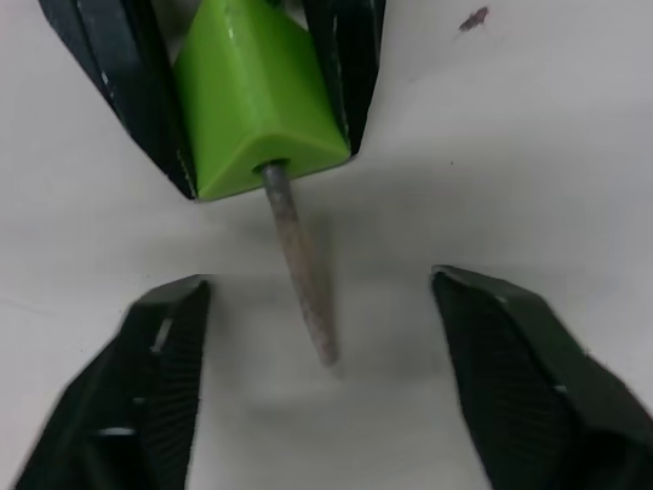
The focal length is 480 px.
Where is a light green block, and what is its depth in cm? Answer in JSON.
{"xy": [256, 103], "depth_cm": 7.6}
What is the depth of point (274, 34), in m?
0.081
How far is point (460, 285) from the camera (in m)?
0.091
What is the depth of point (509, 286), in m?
0.088
